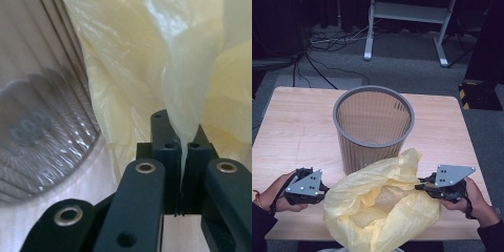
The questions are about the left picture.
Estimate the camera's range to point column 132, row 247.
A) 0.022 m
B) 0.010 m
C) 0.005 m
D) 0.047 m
D
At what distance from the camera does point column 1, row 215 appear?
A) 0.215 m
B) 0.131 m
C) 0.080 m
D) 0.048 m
A
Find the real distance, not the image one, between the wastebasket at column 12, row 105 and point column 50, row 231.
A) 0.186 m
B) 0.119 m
B
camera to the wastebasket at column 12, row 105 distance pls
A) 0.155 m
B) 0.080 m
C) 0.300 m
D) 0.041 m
A
